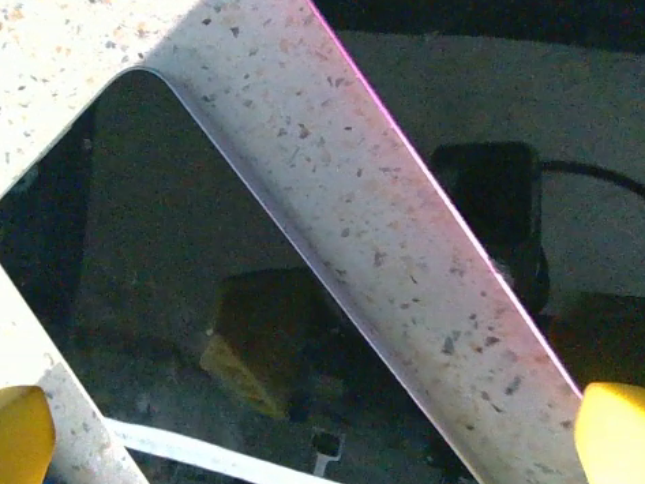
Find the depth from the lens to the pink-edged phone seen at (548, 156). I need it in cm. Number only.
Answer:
10.9
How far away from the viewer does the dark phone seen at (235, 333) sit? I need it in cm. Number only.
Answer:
12.9
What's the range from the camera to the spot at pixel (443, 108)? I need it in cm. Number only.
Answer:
11.3
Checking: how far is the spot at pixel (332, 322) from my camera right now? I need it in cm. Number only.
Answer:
12.3
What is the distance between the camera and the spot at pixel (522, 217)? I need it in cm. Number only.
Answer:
11.1
